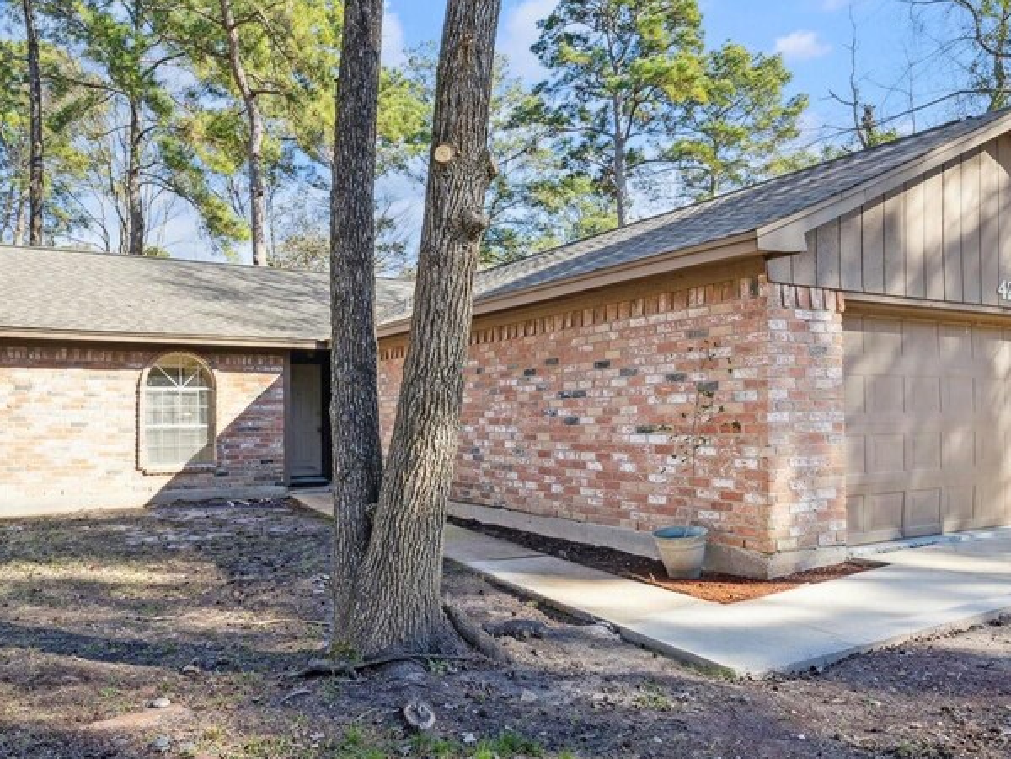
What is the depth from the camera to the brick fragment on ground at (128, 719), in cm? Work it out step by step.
Edge pixels: (90, 731), (179, 708)
Real size across the view ≈ 38.6 cm
Apparent size = √((179 − 90)² + (731 − 708)²) = 92 px
Focal length ≈ 840 px
Distance from the camera = focal length × real size / apparent size = 840 × 38.6 / 92 = 352.4 cm
